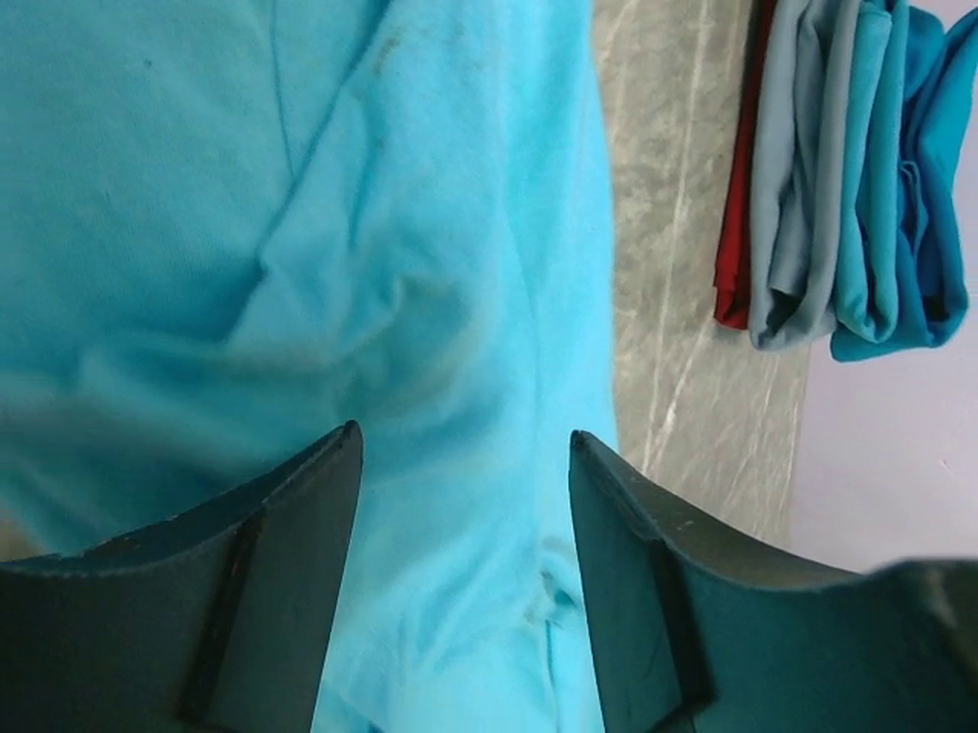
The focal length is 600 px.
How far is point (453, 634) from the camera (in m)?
0.204
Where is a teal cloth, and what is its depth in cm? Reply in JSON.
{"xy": [864, 297], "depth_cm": 34.1}
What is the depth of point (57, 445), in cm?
11.2
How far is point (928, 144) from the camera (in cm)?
34.3
